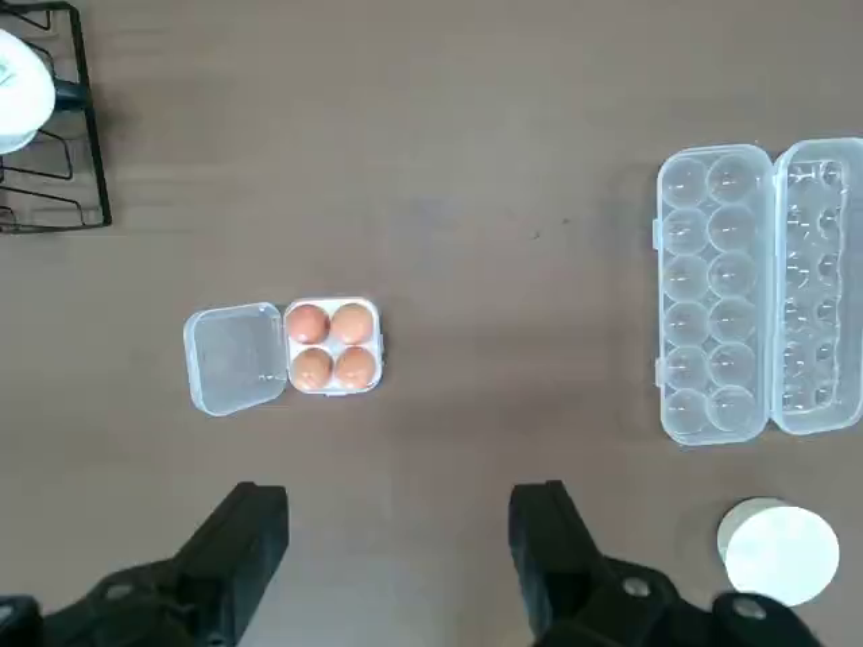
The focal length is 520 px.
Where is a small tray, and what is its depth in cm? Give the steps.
Pixel: (757, 239)
Endpoints: (758, 148), (758, 433)
Size in pixels = 433 - 148 = 285 px
True size ~ 29.0 cm
Depth = focal length * true size / size in pixels = 520 * 29.0 / 285 = 52.9 cm
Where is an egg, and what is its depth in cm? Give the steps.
Pixel: (306, 320)
Endpoints: (287, 324), (328, 324)
Size in pixels = 328 - 287 = 41 px
True size ~ 4.0 cm
Depth = focal length * true size / size in pixels = 520 * 4.0 / 41 = 50.7 cm
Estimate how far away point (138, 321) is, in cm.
59.3
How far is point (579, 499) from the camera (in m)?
0.604
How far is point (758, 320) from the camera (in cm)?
54.2
